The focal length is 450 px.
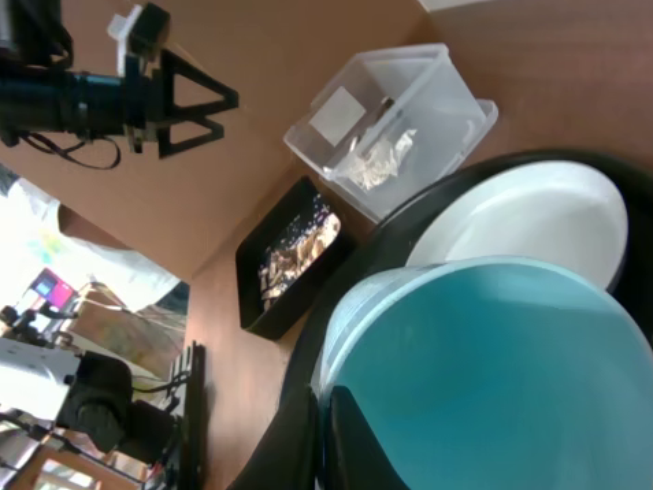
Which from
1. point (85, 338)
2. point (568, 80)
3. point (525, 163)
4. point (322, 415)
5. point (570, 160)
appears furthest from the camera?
point (85, 338)

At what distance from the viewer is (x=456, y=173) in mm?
460

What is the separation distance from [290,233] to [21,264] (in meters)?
2.307

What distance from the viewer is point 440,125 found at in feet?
1.575

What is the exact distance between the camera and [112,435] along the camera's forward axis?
49.3 centimetres

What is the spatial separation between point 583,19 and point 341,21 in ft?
1.792

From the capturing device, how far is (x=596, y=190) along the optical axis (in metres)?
0.321

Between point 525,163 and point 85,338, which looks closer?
point 525,163

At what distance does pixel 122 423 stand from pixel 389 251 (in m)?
0.359

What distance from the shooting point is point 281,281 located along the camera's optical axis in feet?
2.148

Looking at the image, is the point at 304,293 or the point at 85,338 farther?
the point at 85,338

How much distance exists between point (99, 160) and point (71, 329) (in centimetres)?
187.1

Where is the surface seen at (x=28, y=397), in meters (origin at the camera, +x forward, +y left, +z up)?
(0.467, 0.320, -0.164)

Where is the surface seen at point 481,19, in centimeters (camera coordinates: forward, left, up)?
(73.0, -25.5, 37.1)

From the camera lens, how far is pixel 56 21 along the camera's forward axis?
1.258 feet

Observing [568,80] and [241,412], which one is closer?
[568,80]

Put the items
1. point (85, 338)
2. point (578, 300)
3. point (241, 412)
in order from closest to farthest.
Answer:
1. point (578, 300)
2. point (241, 412)
3. point (85, 338)

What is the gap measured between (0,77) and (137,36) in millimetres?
122

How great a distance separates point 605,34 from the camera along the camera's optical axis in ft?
1.501

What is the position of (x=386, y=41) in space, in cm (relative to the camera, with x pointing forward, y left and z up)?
(97.1, -13.2, 44.5)

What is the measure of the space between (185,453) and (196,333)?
0.306 meters

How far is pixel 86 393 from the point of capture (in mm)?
479

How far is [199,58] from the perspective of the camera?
35.17 inches
